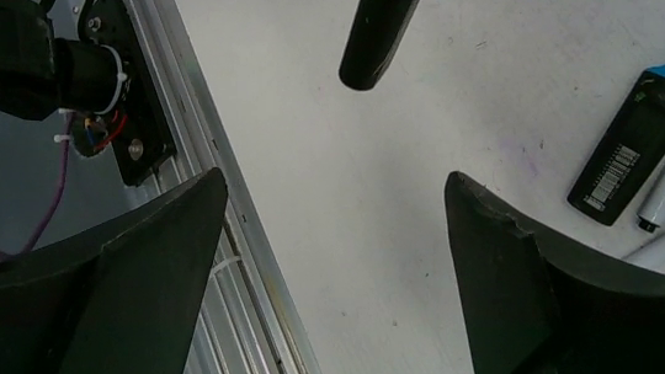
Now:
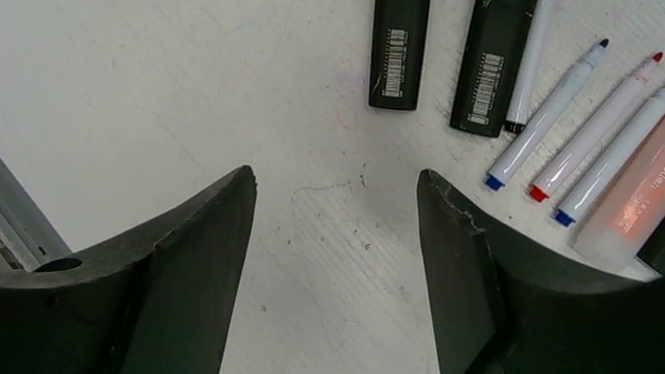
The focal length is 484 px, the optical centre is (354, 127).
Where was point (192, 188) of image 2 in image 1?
[358, 206]
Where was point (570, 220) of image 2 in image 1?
out of view
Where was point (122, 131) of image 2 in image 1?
[315, 145]
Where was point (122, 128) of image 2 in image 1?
[315, 143]
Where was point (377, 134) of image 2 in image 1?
[525, 203]
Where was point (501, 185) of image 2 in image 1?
hidden
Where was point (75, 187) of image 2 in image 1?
[274, 180]
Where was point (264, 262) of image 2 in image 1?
[402, 285]
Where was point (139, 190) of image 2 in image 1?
[319, 195]
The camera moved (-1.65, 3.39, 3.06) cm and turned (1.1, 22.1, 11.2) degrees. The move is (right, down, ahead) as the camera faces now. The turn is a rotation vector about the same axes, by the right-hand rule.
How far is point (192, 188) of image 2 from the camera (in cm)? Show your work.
Same point in image 1: (358, 206)
Lens distortion: small
With the camera's turn undone = (358, 206) rotated by (-1.1, -22.1, -11.2) degrees = (181, 238)
Disparity in y = 238 - 188 = 50 px
Pixels from centre = 238 - 127 = 111 px
Depth = (focal length · move down - pixels from centre · move ahead) / disparity = (484 · 3.39 - 111 · 3.06) / 50 = (1640.76 - 339.66) / 50 = 1301.1 / 50 = 26.0 cm
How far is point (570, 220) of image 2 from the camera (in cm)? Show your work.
Same point in image 1: out of view, so can't triangulate
Depth by eye ≈ 22.1 cm
